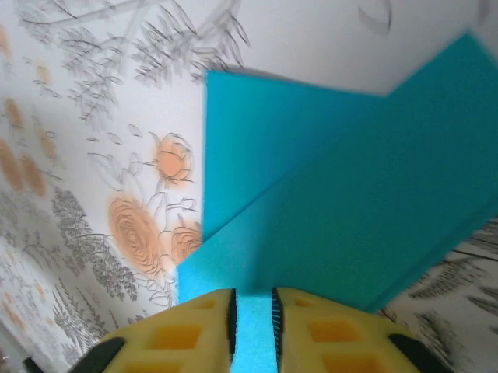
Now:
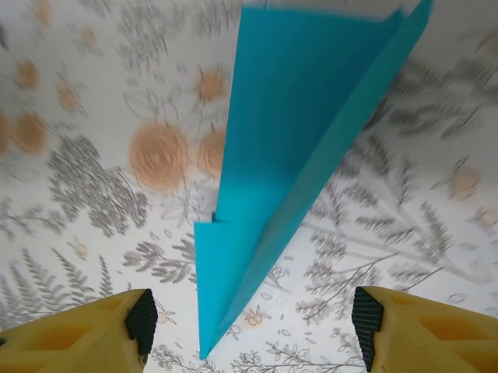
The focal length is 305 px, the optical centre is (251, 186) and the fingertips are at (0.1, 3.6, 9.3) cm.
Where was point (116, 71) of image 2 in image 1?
[76, 122]
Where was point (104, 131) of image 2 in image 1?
[83, 191]
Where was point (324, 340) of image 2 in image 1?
out of view
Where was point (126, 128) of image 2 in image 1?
[100, 193]
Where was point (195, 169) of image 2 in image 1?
[171, 262]
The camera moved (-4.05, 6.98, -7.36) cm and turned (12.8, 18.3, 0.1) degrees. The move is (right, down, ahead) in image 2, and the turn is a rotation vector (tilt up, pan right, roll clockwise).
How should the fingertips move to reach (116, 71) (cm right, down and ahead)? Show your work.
Same point in image 1: (76, 122)
Lens distortion: small
Without the rotation = (76, 122) rotated by (-12.8, -18.3, -0.1) degrees = (-82, 184)
Shift in x = -82 − 116 = -198 px
Pixels from centre = -82 − 251 = -333 px
Depth = (focal length × move right − pixels from centre × move ahead) ÷ shift = (305 × (-4.05) − (-333) × (-7.36)) ÷ (-198) = (-1235.25 − 2450.88) ÷ (-198) = -3686.13 ÷ (-198) = 18.6 cm
Right of the camera = (x − centre x) × depth ÷ focal length = (116 − 251) × 18.6 ÷ 305 = -8.2 cm
Down from the camera = (y − centre y) × depth ÷ focal length = (71 − 186) × 18.6 ÷ 305 = -7.0 cm
Offset = (right, down, depth) − fingertips = (-8.2, -7.0, 18.6) − (0.1, 3.6, 9.3) = (-8.3, -10.6, 9.3) cm
Would the fingertips close on that exact spot? no
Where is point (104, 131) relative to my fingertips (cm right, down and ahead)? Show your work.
Same point in image 1: (83, 191)
Lens distortion: small
Without the rotation = (83, 191) rotated by (-12.8, -18.3, -0.1) degrees = (-88, 274)
Shift in x = -88 − 104 = -192 px
Pixels from centre = -88 − 251 = -339 px
Depth = (focal length × move right − pixels from centre × move ahead) ÷ shift = (305 × (-4.05) − (-339) × (-7.36)) ÷ (-192) = (-1235.25 − 2495.04) ÷ (-192) = -3730.29 ÷ (-192) = 19.4 cm
Right of the camera = (x − centre x) × depth ÷ focal length = (104 − 251) × 19.4 ÷ 305 = -9.4 cm
Down from the camera = (y − centre y) × depth ÷ focal length = (131 − 186) × 19.4 ÷ 305 = -3.5 cm
Offset = (right, down, depth) − fingertips = (-9.4, -3.5, 19.4) − (0.1, 3.6, 9.3) = (-9.5, -7.1, 10.1) cm
Would the fingertips close on that exact spot? no
